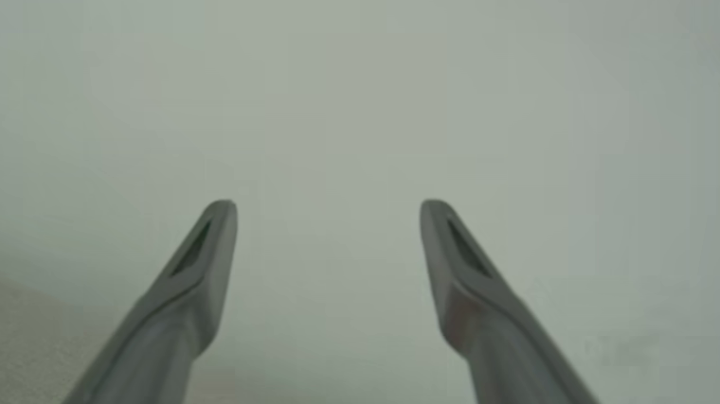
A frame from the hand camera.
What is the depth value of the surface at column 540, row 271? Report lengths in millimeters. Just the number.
581
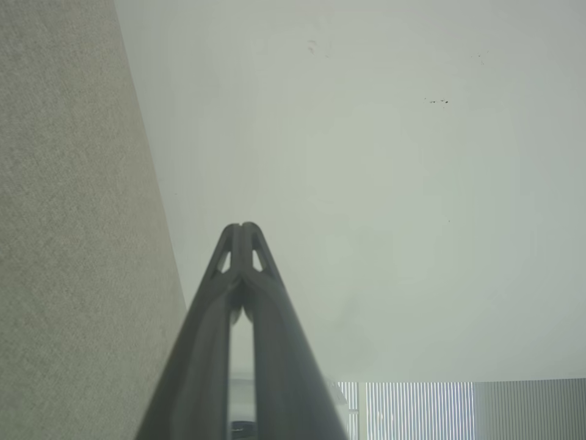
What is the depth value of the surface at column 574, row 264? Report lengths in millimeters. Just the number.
749
